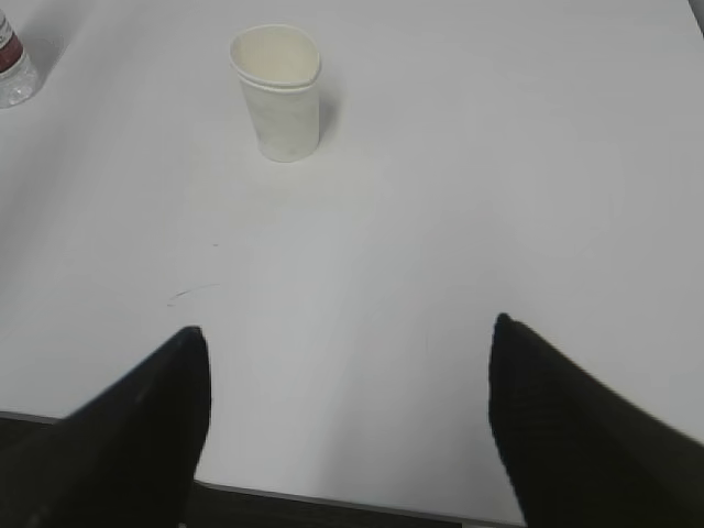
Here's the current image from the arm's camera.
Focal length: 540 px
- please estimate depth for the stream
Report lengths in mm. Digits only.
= no stream visible
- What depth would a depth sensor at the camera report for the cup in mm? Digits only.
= 389
